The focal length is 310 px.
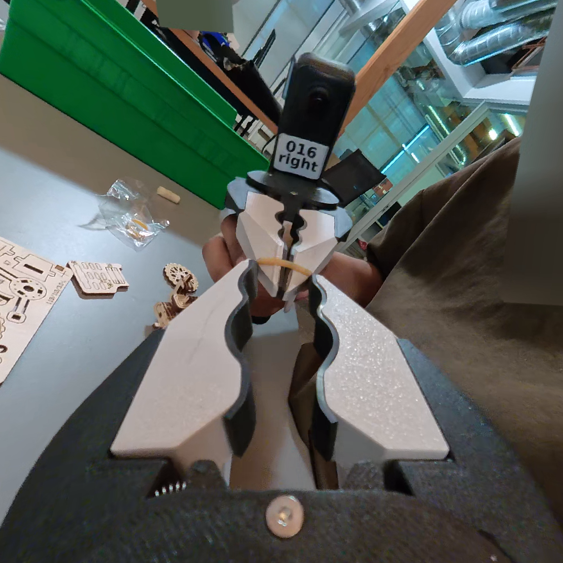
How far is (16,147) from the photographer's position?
0.262 meters

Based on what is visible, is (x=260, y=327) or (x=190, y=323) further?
(x=260, y=327)

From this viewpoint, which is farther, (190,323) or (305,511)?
(190,323)

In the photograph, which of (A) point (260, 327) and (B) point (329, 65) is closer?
(B) point (329, 65)

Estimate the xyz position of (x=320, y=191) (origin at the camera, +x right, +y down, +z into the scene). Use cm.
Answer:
(3.3, -7.1, 26.0)

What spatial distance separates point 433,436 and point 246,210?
0.495 ft

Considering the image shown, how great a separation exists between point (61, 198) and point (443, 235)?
0.355 m

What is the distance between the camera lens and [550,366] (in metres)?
0.188

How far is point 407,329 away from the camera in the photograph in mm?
289

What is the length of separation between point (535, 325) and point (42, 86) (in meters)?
0.486

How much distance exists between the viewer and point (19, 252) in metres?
0.192

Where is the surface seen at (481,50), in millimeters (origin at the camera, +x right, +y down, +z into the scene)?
(1934, -2195, 3134)

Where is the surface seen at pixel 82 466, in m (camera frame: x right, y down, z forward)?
(-0.038, 0.036, 0.059)

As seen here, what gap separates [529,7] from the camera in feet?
8.109

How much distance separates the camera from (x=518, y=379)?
19.3 cm

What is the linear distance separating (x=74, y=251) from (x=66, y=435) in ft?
0.640

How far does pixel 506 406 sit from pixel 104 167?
1.310 ft

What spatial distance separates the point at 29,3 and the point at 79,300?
280 millimetres

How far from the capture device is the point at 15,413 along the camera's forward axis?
0.443 feet

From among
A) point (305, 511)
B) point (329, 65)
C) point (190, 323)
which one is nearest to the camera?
point (305, 511)

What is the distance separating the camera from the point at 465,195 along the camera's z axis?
1.088ft

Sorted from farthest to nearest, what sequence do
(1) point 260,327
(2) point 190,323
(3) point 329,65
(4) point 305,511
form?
(1) point 260,327, (3) point 329,65, (2) point 190,323, (4) point 305,511

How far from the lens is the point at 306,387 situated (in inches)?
11.12
